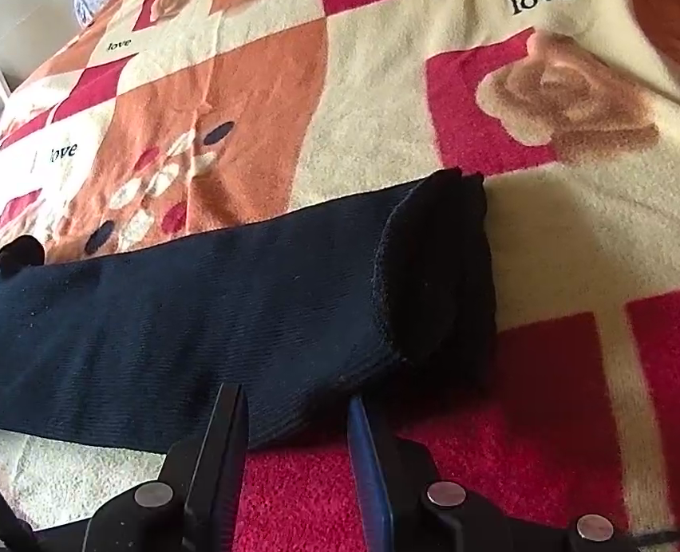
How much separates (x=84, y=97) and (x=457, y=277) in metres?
0.54

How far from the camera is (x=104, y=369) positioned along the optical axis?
0.20 metres

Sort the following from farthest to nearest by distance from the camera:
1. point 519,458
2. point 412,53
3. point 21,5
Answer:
point 21,5
point 412,53
point 519,458

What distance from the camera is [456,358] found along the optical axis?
5.52 inches

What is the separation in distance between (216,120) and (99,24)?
759mm

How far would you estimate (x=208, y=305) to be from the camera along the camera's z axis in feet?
0.65

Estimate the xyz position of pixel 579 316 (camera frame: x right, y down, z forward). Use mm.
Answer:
(77, 13, 145)

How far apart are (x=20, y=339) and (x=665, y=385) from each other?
307 mm

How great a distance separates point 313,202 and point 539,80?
148 mm

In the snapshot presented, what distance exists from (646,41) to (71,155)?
53.6cm

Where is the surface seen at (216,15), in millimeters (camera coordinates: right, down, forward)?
(-124, -276, 455)

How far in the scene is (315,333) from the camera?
16.2 cm

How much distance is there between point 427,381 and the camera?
141 mm

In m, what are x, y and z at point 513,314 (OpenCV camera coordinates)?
(0.058, 0.013, 0.157)

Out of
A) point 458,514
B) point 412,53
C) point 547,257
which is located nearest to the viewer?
point 458,514

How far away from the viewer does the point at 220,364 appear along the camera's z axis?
0.573 ft

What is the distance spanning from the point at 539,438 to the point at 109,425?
158 millimetres

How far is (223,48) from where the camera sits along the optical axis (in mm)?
431

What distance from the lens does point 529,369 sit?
0.14m

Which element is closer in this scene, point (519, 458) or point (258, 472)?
point (519, 458)

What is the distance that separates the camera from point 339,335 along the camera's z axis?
153mm

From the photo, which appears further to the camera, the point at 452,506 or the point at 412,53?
the point at 412,53
